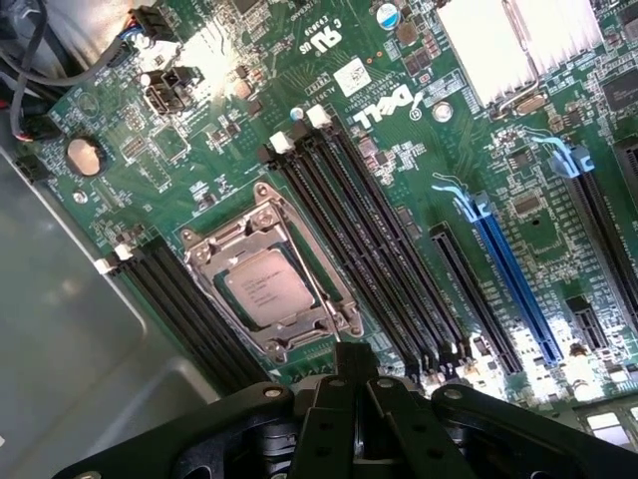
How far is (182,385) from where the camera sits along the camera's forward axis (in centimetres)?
25.9

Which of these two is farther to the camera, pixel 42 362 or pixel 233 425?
pixel 42 362

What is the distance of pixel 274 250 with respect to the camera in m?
0.204

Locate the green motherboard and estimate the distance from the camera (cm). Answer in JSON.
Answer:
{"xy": [399, 151], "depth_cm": 17.7}

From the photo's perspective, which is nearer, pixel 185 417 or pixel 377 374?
pixel 185 417

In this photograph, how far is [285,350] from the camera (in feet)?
0.773

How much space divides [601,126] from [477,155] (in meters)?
0.048

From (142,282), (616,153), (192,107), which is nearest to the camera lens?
(616,153)

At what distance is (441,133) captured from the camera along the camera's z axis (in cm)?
17.0

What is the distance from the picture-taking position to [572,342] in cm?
19.8

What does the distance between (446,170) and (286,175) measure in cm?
7.4

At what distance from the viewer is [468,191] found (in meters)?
0.178

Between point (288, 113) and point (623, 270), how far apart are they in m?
0.167

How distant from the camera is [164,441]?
0.271 feet

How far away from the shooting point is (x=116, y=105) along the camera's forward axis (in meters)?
0.199

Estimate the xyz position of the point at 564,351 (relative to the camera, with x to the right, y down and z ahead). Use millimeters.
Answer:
(127, 56, 201)

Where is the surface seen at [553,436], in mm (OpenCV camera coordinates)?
(50, 41, 82)

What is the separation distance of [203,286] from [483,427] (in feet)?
0.585

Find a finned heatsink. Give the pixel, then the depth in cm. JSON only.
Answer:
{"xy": [519, 44], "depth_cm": 14.3}

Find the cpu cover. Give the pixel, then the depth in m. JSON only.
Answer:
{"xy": [222, 242], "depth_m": 0.213}
